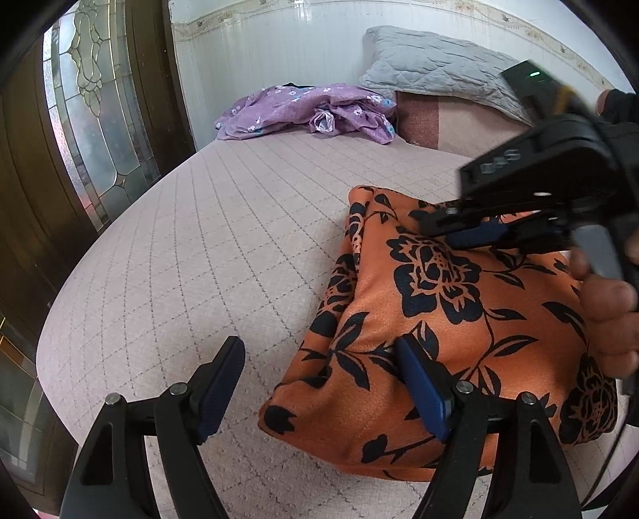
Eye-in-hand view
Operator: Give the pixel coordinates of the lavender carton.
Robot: I don't see any lavender carton in this image.
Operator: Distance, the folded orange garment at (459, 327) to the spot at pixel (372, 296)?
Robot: Close to 5 cm.
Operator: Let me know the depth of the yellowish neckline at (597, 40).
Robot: No yellowish neckline in view, so I can't say.
